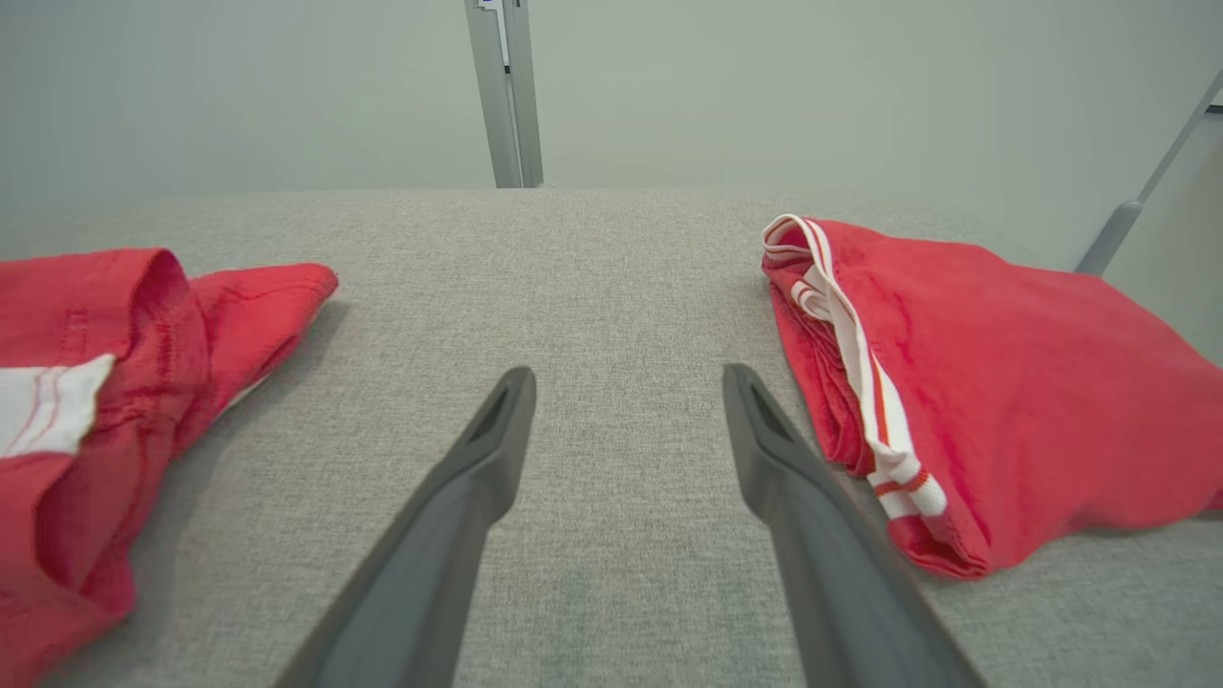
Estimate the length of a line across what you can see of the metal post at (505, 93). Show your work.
Physical span ~ 7.4 cm
Edge pixels: (480, 95), (534, 91)
Span in the image = sqrt((534 - 480)**2 + (95 - 91)**2) = 54 px
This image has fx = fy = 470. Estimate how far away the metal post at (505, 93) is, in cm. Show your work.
Distance from the camera = focal length * physical span / span in the image = 470 * 7.4 / 54 = 64.4 cm
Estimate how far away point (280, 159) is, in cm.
68.7
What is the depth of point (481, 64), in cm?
61.9
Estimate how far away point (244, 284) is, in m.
0.209
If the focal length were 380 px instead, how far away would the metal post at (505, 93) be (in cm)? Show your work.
Distance from the camera = focal length * physical span / span in the image = 380 * 7.4 / 54 = 52.1 cm
